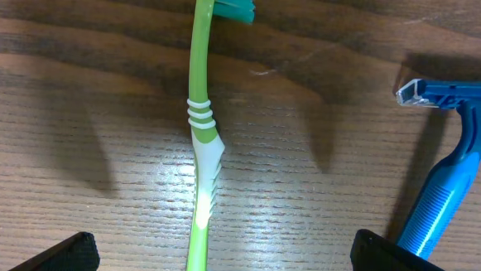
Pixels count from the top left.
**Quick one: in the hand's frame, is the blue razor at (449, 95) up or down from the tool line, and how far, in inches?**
Go 1.9 inches up.

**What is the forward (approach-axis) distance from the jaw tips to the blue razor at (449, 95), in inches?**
Roughly 0.7 inches ahead of the tips.

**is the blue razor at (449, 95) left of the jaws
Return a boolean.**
False

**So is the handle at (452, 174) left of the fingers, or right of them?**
It's right for the handle at (452, 174).

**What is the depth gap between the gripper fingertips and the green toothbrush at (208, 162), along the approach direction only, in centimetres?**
Around 1.4 centimetres to go.

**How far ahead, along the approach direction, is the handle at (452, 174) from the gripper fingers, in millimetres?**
About 12 millimetres, forward only.

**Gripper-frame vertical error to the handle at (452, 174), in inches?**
You'd move 0.9 inches up.

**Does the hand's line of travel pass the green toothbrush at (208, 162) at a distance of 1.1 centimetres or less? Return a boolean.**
False

